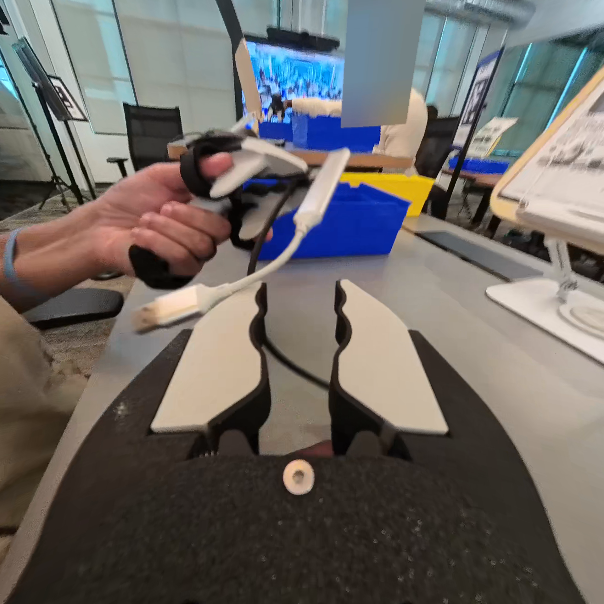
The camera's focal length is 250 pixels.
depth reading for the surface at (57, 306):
36.5 centimetres
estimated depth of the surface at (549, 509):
16.3 centimetres
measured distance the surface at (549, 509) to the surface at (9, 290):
43.7 centimetres
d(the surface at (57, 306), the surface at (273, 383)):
35.7 centimetres
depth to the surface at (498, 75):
496.5 centimetres
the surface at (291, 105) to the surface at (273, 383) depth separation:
95.1 centimetres
